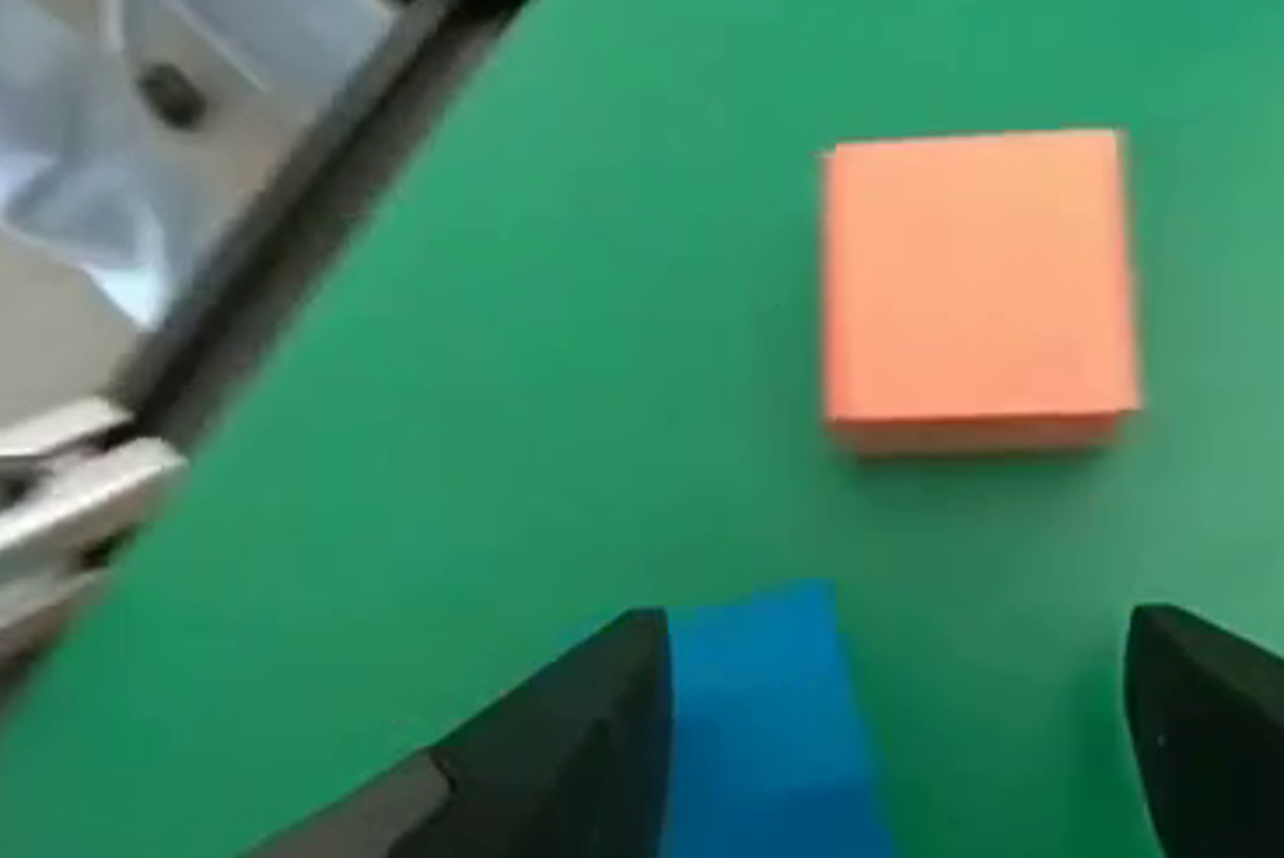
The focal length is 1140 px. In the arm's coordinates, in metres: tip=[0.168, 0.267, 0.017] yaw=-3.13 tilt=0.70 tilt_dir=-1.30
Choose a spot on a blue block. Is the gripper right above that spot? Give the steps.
Blue block: at (778, 810)
Spot straight below the gripper: (910, 674)
Gap right in the image ≈ -0.012 m
Gap up in the image ≈ -0.015 m
Image right, in the arm's axes = (cos(yaw), sin(yaw)) = (cos(-3.13), sin(-3.13)) = (-1.000, -0.012)
Image up, in the arm's axes = (-sin(yaw), cos(yaw)) = (0.012, -1.000)
Move = gap right × image right + gap up × image up = -0.012 × (-1.000, -0.012) + (-0.015) × (0.012, -1.000) = (0.012, 0.015) m
New position = tip + move = (0.168, 0.267) + (0.012, 0.015) = (0.180, 0.282) m
Distance to move = √(0.012² + 0.015²) = 0.019 m
Lined up (within 0.02 m)? 0.019 < 0.02, so yes
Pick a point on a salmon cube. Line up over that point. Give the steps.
Salmon cube: at (981, 285)
Spot straight below the gripper: (910, 674)
Gap right in the image ≈ 0.010 m
Gap up in the image ≈ 0.038 m
Image right, in the arm's axes = (cos(yaw), sin(yaw)) = (cos(-3.13), sin(-3.13)) = (-1.000, -0.012)
Image up, in the arm's axes = (-sin(yaw), cos(yaw)) = (0.012, -1.000)
Move = gap right × image right + gap up × image up = 0.010 × (-1.000, -0.012) + 0.038 × (0.012, -1.000) = (-0.010, -0.038) m
New position = tip + move = (0.168, 0.267) + (-0.010, -0.038) = (0.158, 0.229) m
Distance to move = √((-0.010)² + (-0.038)²) = 0.039 m
Already lined up (within 0.02 m)? 0.039 ≥ 0.02, so no
